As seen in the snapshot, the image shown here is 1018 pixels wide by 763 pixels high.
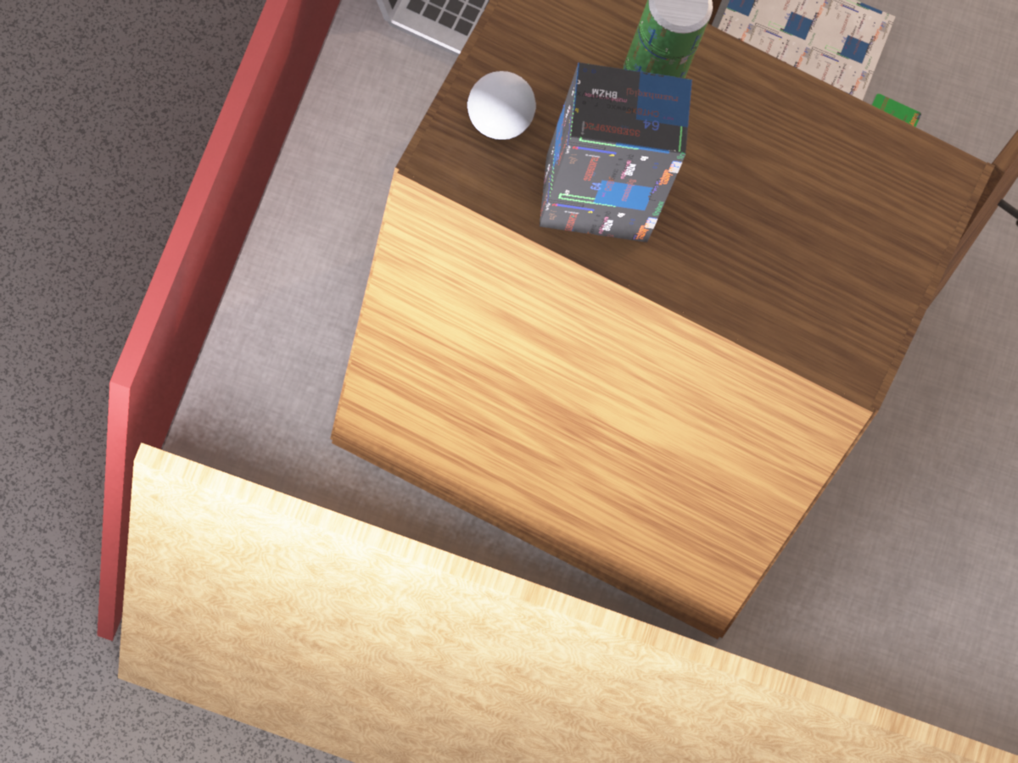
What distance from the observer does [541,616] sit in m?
3.143

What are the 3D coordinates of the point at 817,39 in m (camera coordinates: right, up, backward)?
(0.340, 0.377, -3.493)

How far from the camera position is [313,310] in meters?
3.308

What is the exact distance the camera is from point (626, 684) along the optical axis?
3.247 m

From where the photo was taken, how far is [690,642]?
3.123 meters

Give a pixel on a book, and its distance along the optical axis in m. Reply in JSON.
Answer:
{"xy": [815, 36], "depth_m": 3.493}

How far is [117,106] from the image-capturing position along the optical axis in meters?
4.105

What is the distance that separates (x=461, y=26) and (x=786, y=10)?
36.5 cm

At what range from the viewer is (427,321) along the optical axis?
2883 millimetres

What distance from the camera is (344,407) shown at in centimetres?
315.5

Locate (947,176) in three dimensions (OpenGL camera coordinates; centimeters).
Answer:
(37.6, 17.6, -271.8)

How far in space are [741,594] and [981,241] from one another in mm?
573

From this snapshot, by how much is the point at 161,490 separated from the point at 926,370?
0.829 meters

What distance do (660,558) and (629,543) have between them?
33 mm

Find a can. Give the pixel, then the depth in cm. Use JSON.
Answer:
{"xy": [668, 36], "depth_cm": 259.5}

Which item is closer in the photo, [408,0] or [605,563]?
[605,563]

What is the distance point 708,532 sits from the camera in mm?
3007

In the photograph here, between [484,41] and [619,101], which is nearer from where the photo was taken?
[619,101]

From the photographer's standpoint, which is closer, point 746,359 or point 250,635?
point 746,359
